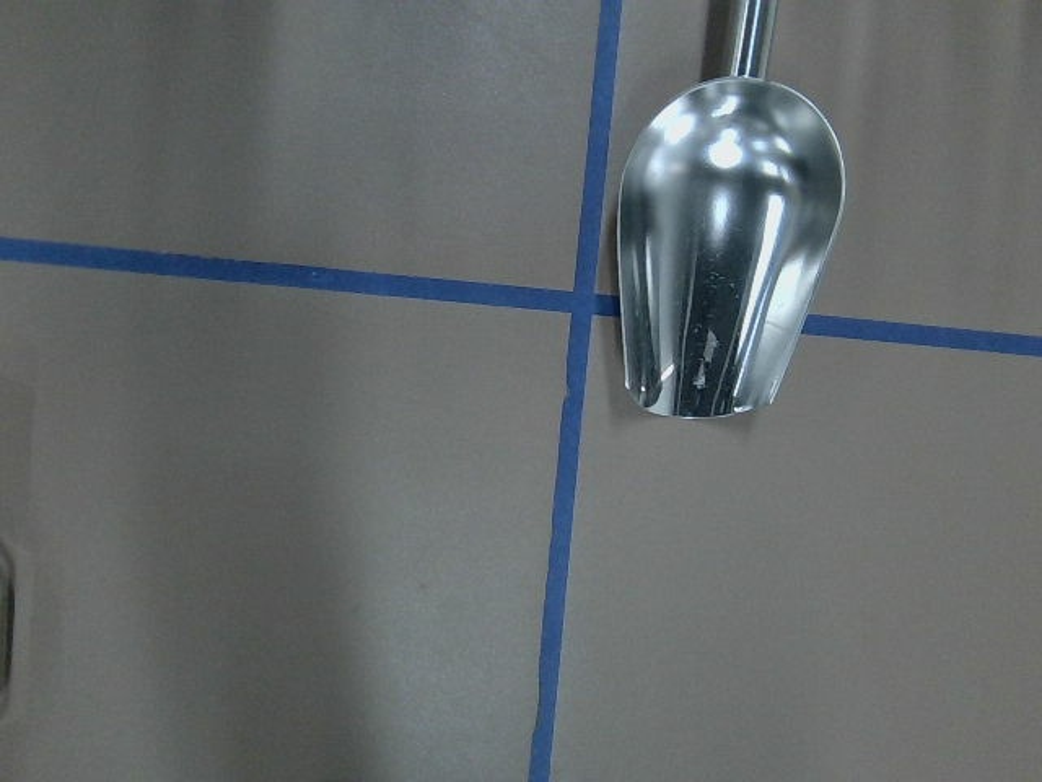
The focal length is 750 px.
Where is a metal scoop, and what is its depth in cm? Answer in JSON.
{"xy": [725, 269], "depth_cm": 32.2}
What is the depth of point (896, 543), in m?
0.38
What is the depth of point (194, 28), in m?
0.33
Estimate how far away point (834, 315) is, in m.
0.36
